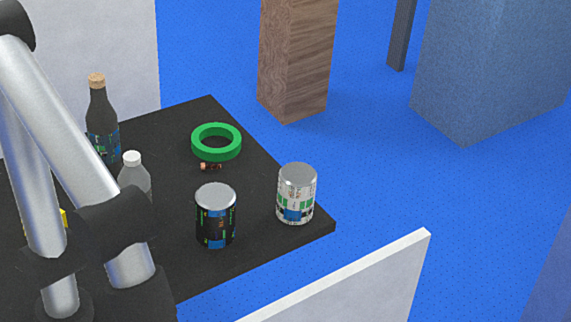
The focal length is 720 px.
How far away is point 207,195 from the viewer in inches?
51.67

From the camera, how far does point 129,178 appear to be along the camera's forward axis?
1.289m

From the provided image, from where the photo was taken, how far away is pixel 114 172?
4.876 feet

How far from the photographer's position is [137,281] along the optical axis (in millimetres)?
854

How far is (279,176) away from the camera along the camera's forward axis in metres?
1.370

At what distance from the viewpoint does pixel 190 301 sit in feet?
7.585

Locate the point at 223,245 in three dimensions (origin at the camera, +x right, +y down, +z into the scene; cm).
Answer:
(-11.7, 15.9, 135.6)

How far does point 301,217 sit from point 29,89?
0.663 m

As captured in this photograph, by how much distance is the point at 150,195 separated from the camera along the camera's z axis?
52.51 inches

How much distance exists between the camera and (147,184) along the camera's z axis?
1.309 metres

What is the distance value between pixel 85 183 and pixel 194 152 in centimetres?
72.8

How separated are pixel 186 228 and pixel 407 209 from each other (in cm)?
146.1

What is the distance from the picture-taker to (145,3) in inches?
73.50

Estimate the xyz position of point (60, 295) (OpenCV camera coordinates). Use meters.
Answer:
(-0.352, 0.210, 1.144)

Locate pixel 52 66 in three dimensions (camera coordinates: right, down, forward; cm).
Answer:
(-57.9, -23.4, 182.1)
